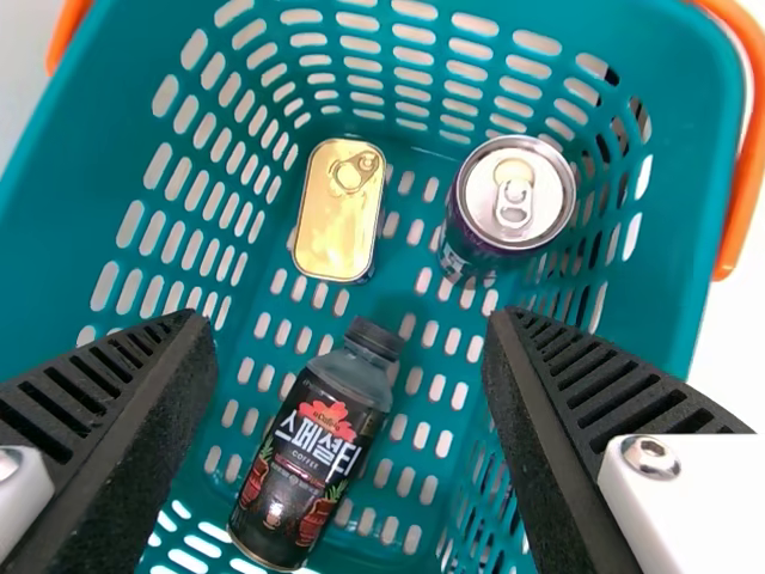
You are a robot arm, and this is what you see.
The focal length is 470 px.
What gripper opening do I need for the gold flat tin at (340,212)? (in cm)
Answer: It measures about 5.6 centimeters.
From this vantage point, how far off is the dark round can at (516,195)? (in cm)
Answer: That's 21.5 centimeters.
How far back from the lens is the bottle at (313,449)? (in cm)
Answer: Looks like 28.6 centimeters.
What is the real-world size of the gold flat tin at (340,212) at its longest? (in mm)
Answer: Around 102 millimeters, longest side.
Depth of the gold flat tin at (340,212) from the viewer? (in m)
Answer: It's roughly 0.326 meters from the lens.
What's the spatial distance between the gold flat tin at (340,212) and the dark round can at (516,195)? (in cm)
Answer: 14.4 centimeters or so.
